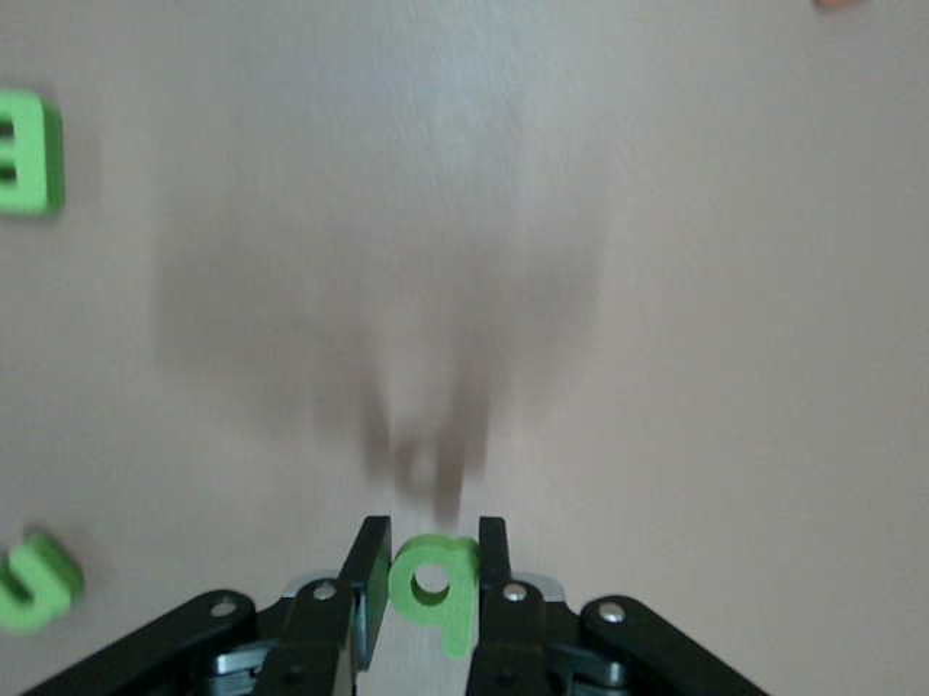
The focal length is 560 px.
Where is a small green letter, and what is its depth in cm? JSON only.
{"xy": [31, 123], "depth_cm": 15.3}
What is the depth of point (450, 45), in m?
0.17
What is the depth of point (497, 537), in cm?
14.8
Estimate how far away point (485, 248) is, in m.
0.18
